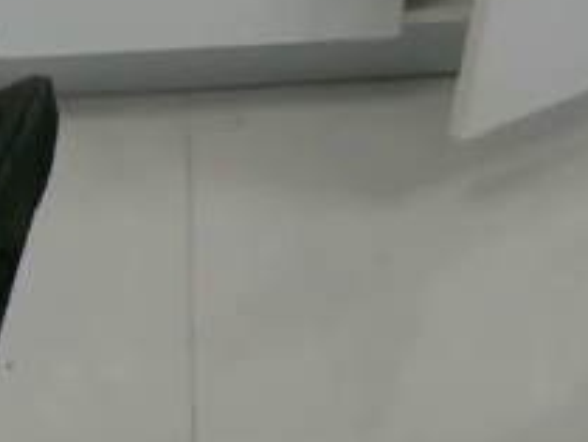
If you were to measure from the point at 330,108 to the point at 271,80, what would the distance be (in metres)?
0.073

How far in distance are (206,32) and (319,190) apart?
7.40 inches

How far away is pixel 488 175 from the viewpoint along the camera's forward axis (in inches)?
36.68

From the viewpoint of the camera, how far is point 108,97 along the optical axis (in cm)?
98.9

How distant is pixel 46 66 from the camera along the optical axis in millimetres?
932

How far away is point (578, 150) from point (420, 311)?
10.45 inches

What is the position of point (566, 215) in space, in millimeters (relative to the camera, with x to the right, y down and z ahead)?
(271, -6, 904)

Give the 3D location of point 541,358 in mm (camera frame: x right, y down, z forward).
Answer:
(219, 120, 813)

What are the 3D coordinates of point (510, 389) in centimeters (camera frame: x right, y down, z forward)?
(18.7, 14.3, 79.5)

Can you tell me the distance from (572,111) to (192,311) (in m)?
0.463

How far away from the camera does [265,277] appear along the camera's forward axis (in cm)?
86.2

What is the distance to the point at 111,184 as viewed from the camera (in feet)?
3.027

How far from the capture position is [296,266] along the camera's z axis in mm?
868

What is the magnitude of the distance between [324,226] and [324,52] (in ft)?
0.657

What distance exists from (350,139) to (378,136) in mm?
30

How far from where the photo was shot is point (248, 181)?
92.7 centimetres

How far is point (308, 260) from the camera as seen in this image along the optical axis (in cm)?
87.3

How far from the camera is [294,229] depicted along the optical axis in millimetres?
892
